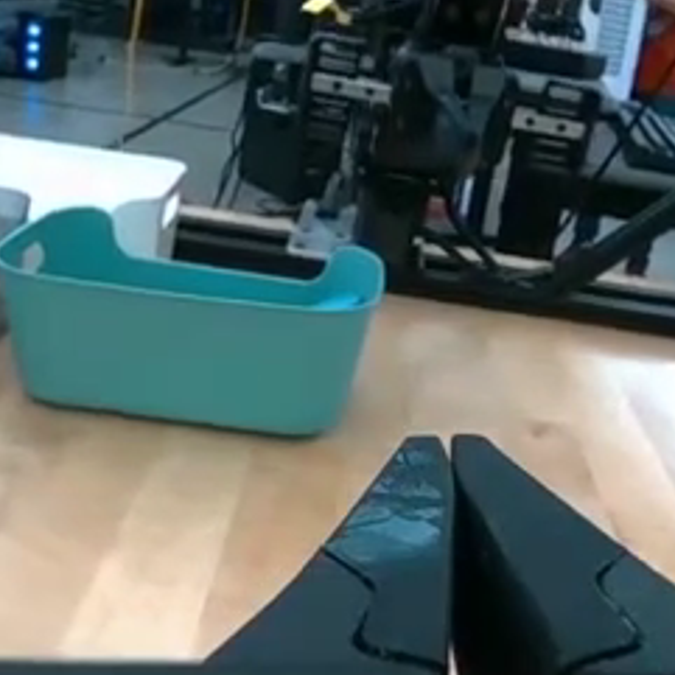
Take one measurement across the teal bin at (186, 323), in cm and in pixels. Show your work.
Actual size ≈ 19.0 cm
Edges: (3, 296), (363, 348)
Apparent size = √((363 − 3)² + (348 − 296)²) = 364 px
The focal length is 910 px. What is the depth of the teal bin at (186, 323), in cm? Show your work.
Distance = focal length × actual size ÷ apparent size = 910 × 19.0 ÷ 364 = 47.5 cm
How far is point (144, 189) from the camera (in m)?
0.700
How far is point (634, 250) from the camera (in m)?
0.778
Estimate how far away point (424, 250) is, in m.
0.815
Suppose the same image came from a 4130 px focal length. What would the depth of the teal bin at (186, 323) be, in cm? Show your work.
Distance = focal length × actual size ÷ apparent size = 4130 × 19.0 ÷ 364 = 215.6 cm
